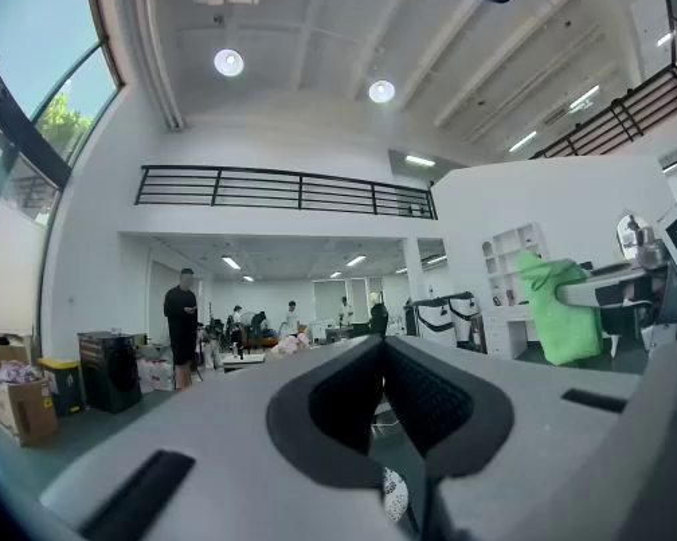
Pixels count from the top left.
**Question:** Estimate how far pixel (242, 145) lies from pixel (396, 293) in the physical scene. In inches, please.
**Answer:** 287.6 inches

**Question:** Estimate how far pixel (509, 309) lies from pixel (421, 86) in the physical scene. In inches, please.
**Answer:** 214.1 inches

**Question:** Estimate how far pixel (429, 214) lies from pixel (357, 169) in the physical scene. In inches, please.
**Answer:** 78.4 inches

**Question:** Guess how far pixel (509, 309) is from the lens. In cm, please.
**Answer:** 222.6 centimeters

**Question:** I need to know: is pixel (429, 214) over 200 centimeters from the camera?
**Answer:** Yep

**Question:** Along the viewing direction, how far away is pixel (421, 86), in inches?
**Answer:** 138.4 inches

